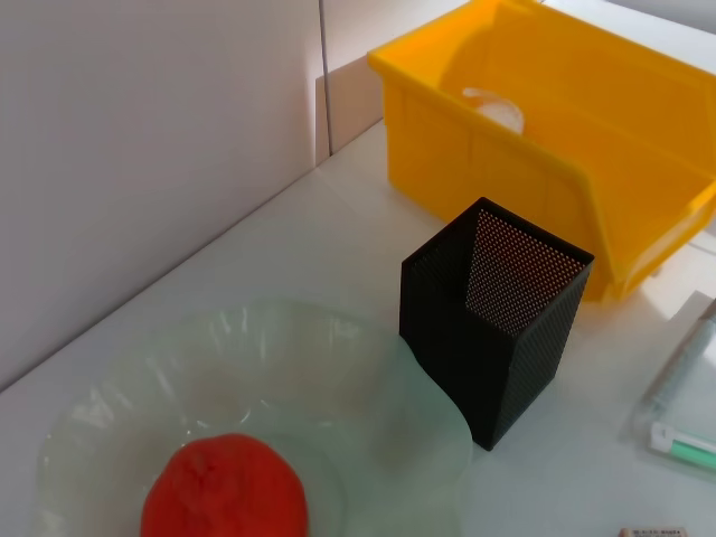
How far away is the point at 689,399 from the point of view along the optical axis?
1.363 feet

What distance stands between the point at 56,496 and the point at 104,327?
0.143 meters

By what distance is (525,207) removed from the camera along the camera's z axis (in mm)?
437

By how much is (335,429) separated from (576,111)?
11.87 inches

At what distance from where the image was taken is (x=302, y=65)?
512 mm

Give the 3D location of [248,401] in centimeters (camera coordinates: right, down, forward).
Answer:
(-6.2, 7.9, 41.7)

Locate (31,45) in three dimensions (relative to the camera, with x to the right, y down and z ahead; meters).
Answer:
(-0.160, -0.114, 0.346)

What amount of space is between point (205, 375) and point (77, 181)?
13.7cm

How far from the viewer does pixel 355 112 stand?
592mm

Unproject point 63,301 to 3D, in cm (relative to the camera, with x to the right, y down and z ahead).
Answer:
(-18.4, 1.9, 44.0)

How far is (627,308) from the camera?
46.5cm

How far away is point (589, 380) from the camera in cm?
42.7

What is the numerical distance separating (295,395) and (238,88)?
21.3cm

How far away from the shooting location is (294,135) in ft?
1.782

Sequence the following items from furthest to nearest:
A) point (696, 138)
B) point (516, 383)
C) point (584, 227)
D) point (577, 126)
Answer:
point (577, 126)
point (696, 138)
point (584, 227)
point (516, 383)

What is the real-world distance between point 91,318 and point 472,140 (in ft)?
0.923

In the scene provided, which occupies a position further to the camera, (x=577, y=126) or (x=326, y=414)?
(x=577, y=126)

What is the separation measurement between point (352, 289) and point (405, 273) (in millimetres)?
136

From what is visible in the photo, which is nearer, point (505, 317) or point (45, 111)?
point (45, 111)

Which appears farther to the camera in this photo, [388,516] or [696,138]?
[696,138]

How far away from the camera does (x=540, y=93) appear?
1.759 ft

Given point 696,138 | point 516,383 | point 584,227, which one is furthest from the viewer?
point 696,138

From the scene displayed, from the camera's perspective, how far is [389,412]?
0.388 metres
